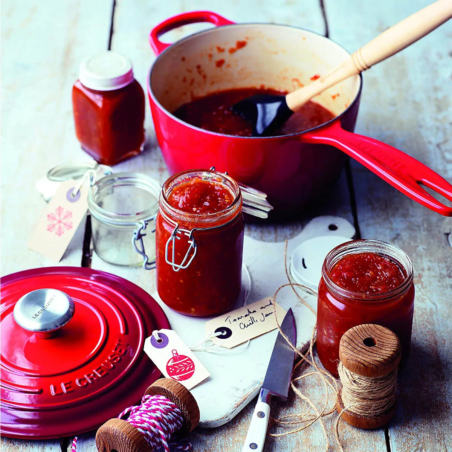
Who is nearer to the camera, the clip-top jar of jam at <200, 243> or the gift tag at <60, 220>? Return JSON.
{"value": "clip-top jar of jam"}
Who is nearer to the camera, the white jar lid disc at <312, 259> or the spot at <366, 384>? Return JSON.
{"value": "spot at <366, 384>"}
Who is nearer to the camera, the empty glass jar at <125, 219> or the wooden spool at <370, 363>? Return JSON.
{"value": "wooden spool"}
Who is nearer to the camera, the spot at <97, 66> or the bauble gift tag at <174, 358>? Return JSON.
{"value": "bauble gift tag at <174, 358>"}
Who is nearer to the camera, the spot at <287, 72> or the spot at <419, 359>? Return JSON.
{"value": "spot at <419, 359>"}
What's the straight distance from the gift tag at <60, 220> over to the bauble gift tag at <174, 358>? Use cm. Return JSON.
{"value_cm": 20.8}
Quick check: how far is the wooden spool at <370, 363> from the white jar lid disc at <312, 259>? Use cm. Return JSON.
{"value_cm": 20.4}
